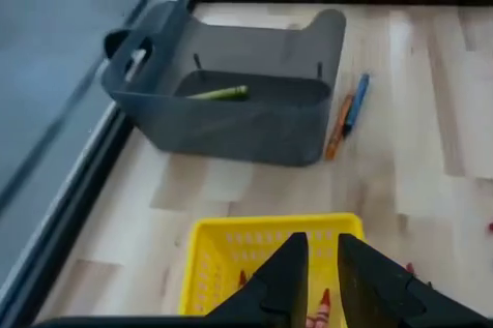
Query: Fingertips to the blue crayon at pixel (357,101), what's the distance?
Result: 26.9 cm
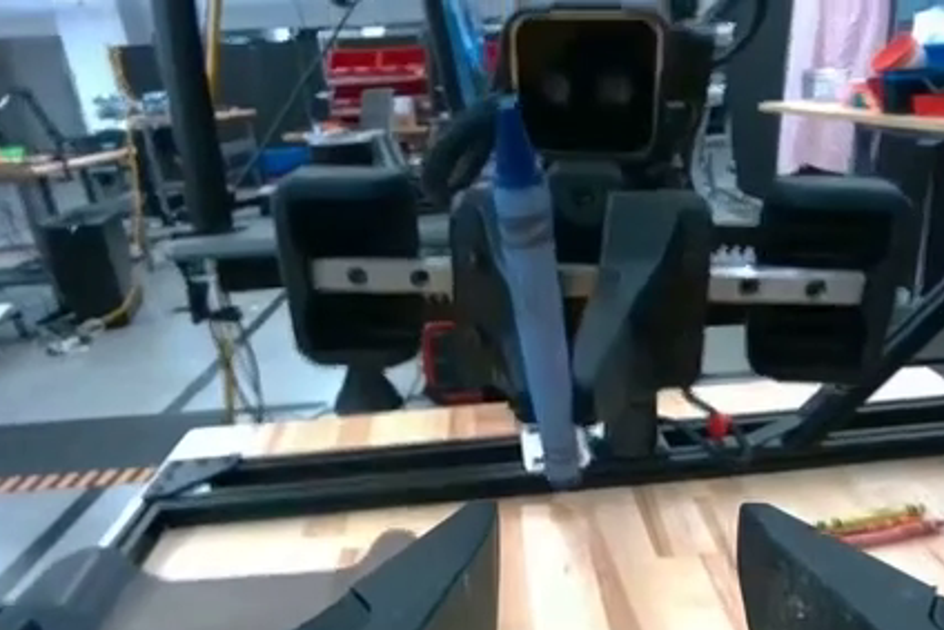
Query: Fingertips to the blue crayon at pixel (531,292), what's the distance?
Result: 4.4 cm
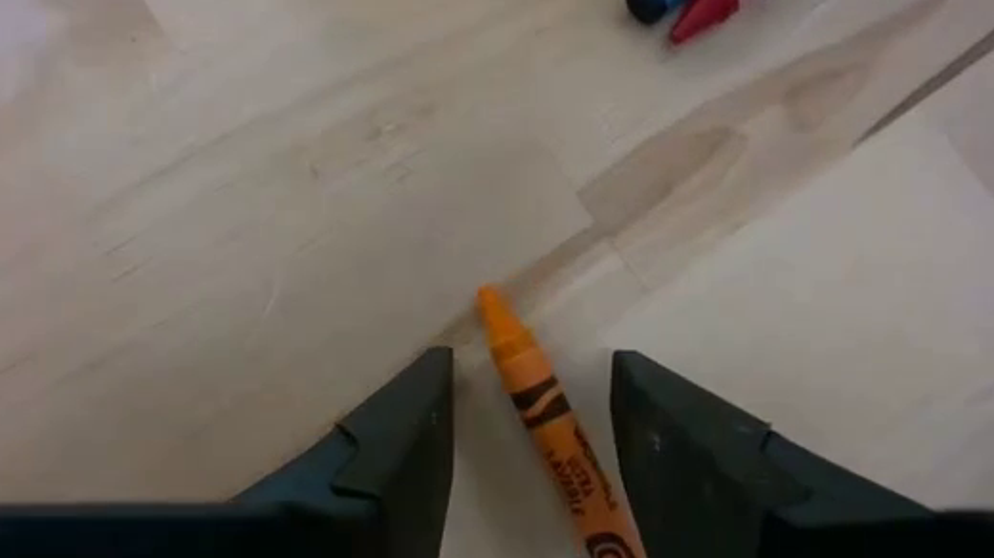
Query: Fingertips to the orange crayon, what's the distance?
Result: 1.3 cm
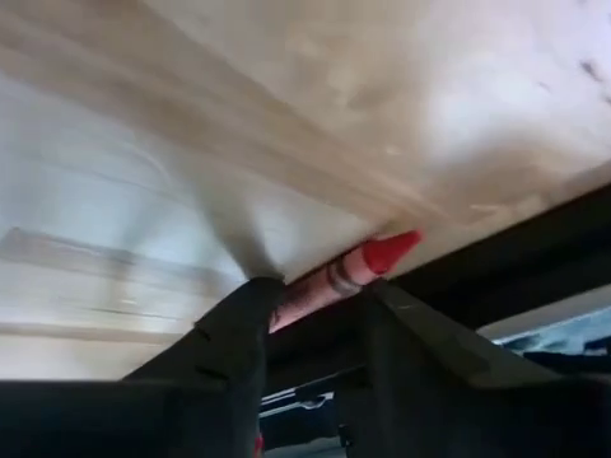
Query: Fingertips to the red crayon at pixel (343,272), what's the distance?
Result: 1.8 cm
